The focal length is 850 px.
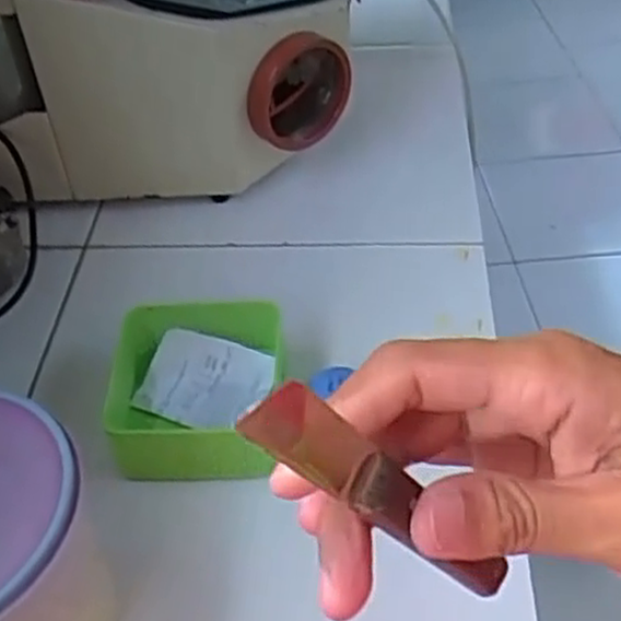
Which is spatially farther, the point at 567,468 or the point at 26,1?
the point at 26,1

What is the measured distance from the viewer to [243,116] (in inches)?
32.96

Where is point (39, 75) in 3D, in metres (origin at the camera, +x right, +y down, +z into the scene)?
(-0.262, -0.227, 0.804)

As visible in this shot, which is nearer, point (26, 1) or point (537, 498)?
point (537, 498)

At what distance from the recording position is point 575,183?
2203 mm

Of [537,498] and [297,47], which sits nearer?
[537,498]

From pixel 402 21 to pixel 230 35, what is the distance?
0.432 m

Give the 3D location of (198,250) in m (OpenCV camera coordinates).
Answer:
(-0.109, -0.058, 0.824)

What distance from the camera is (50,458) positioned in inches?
19.54

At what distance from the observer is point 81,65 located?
78.9 centimetres

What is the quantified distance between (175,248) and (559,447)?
64.8 centimetres

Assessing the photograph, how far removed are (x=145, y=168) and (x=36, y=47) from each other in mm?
161

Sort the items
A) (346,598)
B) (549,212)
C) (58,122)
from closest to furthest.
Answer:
1. (346,598)
2. (58,122)
3. (549,212)

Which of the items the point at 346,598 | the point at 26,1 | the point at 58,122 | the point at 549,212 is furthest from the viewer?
the point at 549,212

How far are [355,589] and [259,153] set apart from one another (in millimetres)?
685

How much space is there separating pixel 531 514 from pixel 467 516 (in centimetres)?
1.6

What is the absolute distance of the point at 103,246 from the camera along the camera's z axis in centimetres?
85.7

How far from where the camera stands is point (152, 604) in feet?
2.009

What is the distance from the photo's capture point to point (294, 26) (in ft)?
2.621

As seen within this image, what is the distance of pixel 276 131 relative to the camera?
34.08 inches

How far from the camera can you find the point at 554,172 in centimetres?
223.2

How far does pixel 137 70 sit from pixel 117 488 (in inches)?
15.38

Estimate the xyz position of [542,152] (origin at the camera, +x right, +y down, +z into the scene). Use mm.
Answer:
(620, -423, 2294)
